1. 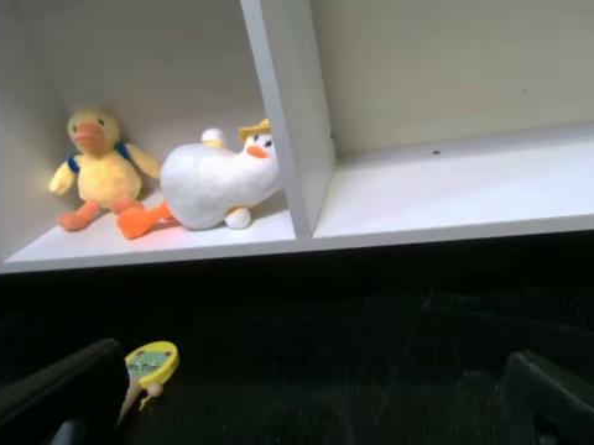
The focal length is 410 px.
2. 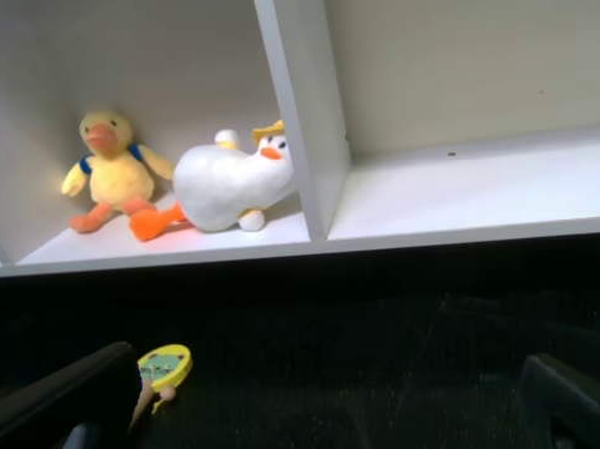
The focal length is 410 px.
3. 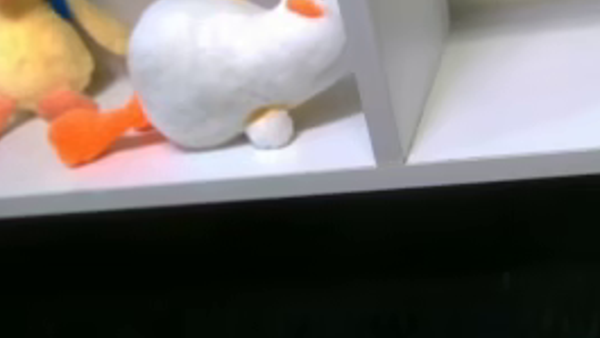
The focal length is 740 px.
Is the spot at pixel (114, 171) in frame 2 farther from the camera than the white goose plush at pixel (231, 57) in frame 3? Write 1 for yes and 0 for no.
1
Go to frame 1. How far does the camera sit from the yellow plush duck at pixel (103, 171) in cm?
approximately 45 centimetres
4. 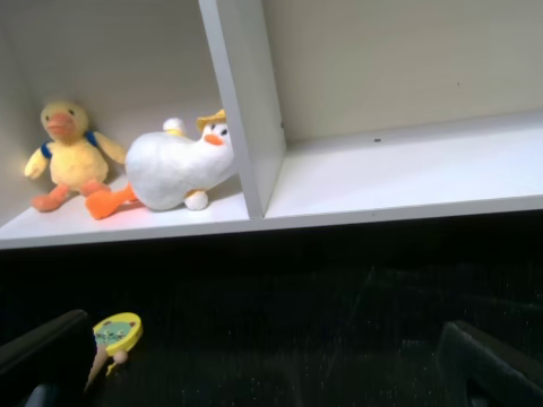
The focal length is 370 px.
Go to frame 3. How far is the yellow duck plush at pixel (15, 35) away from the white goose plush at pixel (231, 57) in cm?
approximately 18 centimetres
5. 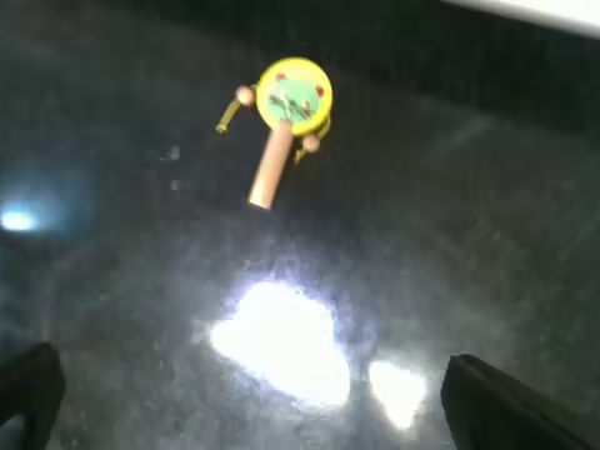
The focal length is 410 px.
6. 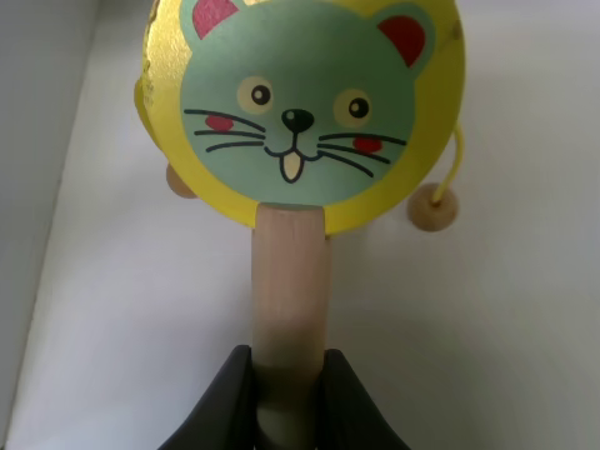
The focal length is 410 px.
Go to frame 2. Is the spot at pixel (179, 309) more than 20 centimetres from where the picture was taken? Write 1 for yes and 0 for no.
1
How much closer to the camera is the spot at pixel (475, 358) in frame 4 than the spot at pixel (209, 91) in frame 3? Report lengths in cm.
28 centimetres
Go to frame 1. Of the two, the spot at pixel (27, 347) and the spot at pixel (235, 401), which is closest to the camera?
the spot at pixel (235, 401)
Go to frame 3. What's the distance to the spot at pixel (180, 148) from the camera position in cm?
approximately 39 centimetres
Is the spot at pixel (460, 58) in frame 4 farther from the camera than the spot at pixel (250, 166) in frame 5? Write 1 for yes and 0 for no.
1
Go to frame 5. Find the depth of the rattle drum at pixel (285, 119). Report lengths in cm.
approximately 26 centimetres
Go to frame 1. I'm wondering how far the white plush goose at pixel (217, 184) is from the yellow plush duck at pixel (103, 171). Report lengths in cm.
approximately 18 centimetres
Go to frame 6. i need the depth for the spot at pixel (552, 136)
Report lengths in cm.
approximately 13 centimetres
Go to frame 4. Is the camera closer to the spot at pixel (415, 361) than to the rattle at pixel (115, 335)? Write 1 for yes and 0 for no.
1
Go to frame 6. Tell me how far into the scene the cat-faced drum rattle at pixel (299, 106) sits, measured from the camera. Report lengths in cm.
approximately 7 centimetres
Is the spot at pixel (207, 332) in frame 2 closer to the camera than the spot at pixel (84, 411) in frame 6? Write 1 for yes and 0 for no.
0
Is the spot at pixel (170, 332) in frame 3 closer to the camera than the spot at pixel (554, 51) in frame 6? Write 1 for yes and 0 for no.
0
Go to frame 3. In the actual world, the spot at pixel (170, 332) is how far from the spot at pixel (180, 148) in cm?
approximately 10 centimetres
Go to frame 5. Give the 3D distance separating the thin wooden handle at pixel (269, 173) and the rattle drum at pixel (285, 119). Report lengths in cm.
approximately 4 centimetres
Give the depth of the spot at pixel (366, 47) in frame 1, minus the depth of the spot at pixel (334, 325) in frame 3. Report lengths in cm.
6 centimetres
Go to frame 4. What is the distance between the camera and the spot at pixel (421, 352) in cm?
approximately 28 centimetres
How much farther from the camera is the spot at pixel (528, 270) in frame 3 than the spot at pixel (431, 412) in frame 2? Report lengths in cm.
10 centimetres
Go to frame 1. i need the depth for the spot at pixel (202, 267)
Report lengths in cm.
approximately 49 centimetres
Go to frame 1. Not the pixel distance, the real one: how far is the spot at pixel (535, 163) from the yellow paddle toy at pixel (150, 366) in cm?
approximately 39 centimetres
